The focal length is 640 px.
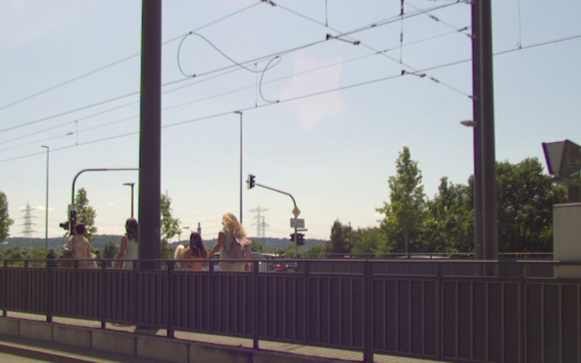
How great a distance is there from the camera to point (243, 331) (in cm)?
702

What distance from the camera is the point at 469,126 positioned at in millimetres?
17883

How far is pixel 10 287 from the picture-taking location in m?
10.2

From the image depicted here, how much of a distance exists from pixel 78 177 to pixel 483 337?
2720 cm

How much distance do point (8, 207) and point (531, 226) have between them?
5341cm

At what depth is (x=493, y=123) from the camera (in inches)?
226

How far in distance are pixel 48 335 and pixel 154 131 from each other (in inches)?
133

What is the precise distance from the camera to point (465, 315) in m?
5.45

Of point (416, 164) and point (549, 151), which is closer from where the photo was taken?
point (549, 151)

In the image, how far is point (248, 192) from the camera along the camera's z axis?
3937 centimetres

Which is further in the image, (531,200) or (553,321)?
(531,200)

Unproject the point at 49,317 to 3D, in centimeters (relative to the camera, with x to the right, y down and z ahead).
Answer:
(-368, 201, 934)

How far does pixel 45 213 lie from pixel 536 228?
47.5m

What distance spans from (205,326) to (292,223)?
35.1 metres

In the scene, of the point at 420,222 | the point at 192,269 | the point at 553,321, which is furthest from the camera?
the point at 420,222

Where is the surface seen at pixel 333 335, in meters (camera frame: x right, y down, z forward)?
(0.42, 1.47, 6.23)

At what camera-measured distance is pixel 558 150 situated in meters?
15.8

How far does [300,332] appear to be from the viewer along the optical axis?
6463mm

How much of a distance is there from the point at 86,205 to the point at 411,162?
113ft

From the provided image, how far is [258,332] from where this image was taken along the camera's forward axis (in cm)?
680

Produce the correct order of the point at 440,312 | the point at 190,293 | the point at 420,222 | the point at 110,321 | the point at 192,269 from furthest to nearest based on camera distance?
the point at 420,222 → the point at 192,269 → the point at 110,321 → the point at 190,293 → the point at 440,312

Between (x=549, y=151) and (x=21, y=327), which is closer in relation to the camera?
(x=21, y=327)

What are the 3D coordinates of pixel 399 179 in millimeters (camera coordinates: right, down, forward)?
(6878, -50, 41684)
